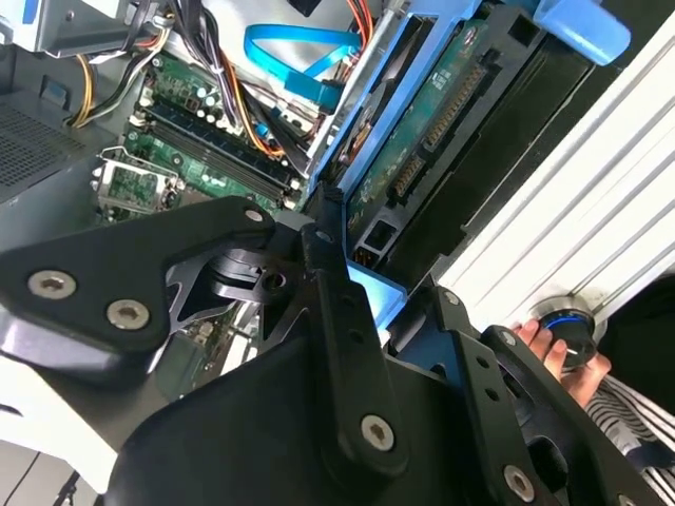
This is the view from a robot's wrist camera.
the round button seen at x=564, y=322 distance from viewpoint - 44.1 cm
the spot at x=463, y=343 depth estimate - 9.8 cm
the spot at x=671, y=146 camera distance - 37.2 cm
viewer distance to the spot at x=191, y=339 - 45.2 cm
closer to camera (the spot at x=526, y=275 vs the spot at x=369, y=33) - the spot at x=369, y=33
